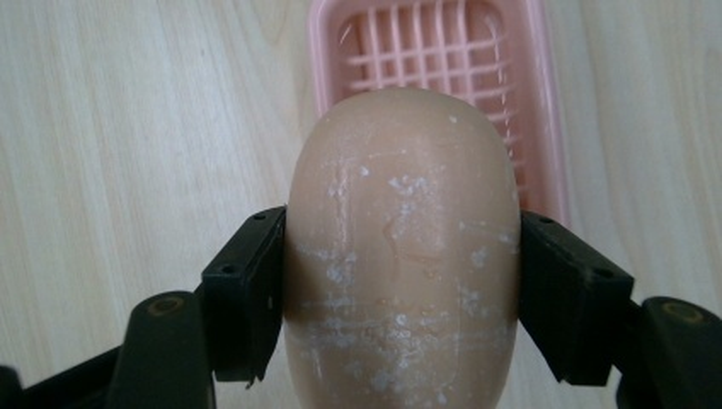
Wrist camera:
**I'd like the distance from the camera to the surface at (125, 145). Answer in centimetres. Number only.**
16.7

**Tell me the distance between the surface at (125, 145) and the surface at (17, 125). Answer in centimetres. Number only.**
5.1

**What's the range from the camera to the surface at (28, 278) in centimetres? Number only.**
16.8

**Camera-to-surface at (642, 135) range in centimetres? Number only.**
16.1

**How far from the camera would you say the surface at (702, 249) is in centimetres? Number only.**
16.0

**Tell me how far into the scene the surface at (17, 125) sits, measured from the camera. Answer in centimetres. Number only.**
16.8

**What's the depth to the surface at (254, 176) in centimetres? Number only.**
16.5

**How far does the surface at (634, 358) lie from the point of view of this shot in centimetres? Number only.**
6.1

